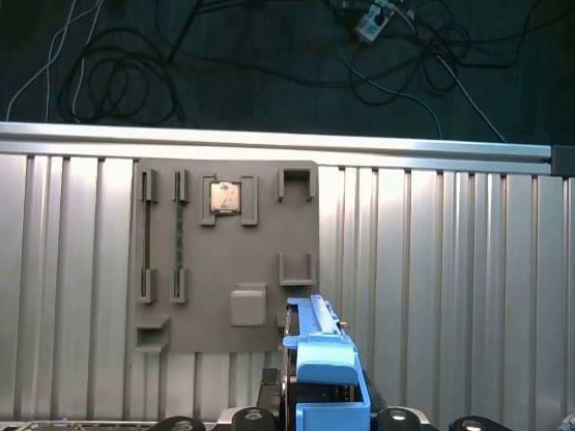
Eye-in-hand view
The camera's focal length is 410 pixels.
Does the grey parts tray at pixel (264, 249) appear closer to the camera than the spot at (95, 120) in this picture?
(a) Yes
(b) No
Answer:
a
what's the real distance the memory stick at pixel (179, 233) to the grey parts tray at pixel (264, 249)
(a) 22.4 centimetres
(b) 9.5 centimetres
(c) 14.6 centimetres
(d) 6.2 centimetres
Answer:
b
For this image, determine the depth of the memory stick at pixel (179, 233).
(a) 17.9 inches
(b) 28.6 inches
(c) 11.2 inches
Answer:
a
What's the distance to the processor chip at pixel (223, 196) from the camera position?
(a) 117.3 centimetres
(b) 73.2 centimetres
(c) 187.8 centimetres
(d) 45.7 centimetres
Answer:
d
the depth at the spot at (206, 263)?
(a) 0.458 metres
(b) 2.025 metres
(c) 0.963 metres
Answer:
a
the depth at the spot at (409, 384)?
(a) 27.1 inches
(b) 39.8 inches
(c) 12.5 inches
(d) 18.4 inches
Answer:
d
